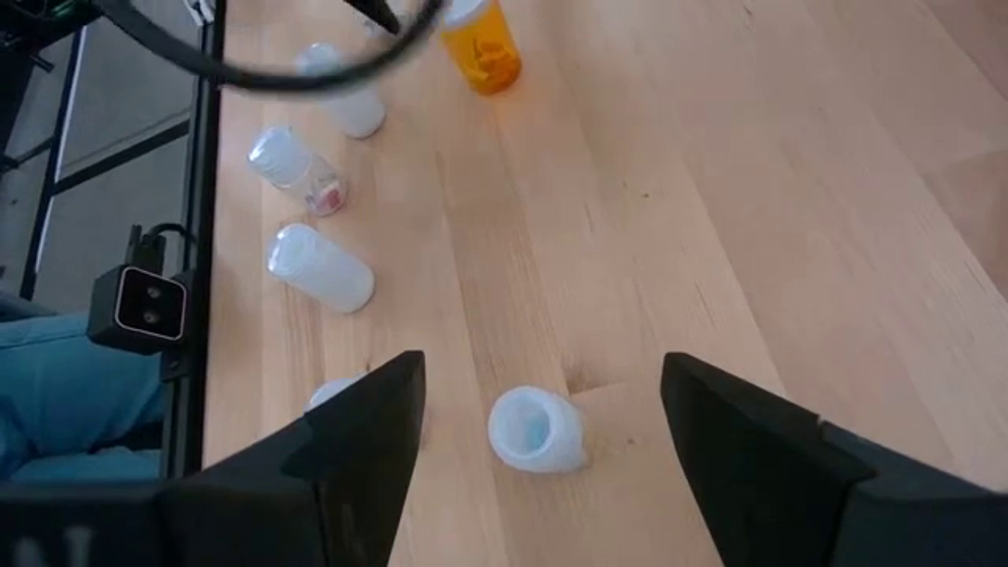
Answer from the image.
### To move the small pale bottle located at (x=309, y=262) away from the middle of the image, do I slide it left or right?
left

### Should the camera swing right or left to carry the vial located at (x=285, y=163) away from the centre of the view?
right

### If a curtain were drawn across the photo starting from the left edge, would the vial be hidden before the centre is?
yes

